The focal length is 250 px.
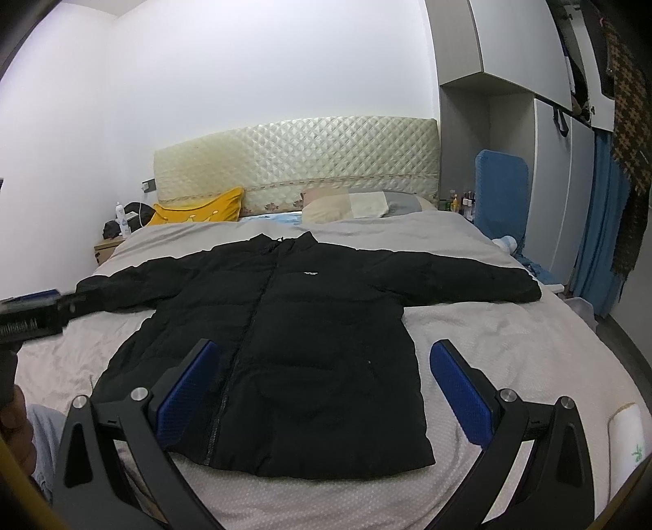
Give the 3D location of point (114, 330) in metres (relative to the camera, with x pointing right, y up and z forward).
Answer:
(-0.553, -0.166, 0.471)

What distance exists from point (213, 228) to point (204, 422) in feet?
3.10

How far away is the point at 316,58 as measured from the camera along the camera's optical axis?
103.6 centimetres

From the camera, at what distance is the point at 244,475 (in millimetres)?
207

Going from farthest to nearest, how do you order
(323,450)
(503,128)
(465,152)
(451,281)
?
(465,152) > (503,128) > (451,281) > (323,450)

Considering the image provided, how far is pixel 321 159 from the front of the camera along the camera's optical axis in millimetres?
1253

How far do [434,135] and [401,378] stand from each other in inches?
52.88

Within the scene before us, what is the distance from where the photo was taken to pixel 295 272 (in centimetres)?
62.4

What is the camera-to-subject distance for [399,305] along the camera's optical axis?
44.2 centimetres

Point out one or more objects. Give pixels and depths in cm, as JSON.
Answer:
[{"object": "grey-sheeted bed", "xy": [509, 338], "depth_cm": 38.3}, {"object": "yellow pillow", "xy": [200, 211], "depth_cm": 120.8}, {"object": "black padded zip-front jacket", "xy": [294, 346], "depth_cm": 37.0}, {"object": "pale grey dotted bedsheet", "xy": [488, 346], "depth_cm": 37.9}, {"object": "cream diamond-quilted headboard", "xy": [297, 151], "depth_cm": 124.3}]

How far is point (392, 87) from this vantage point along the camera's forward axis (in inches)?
43.74

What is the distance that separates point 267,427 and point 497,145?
5.412 ft

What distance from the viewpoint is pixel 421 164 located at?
4.040 feet

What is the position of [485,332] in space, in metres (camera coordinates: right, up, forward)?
(0.318, -0.129, 0.409)

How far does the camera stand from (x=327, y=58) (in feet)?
3.40

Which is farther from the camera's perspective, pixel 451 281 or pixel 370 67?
pixel 370 67

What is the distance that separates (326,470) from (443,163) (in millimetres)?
1488

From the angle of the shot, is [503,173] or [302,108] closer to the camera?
[503,173]
